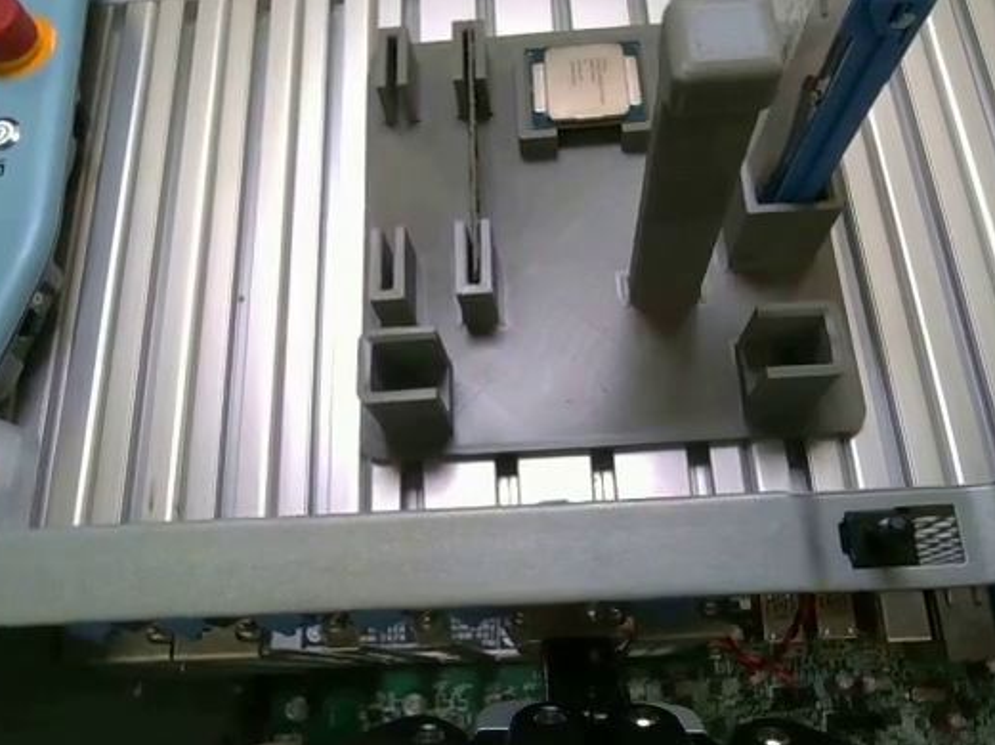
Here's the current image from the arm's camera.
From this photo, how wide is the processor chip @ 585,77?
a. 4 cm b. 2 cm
a
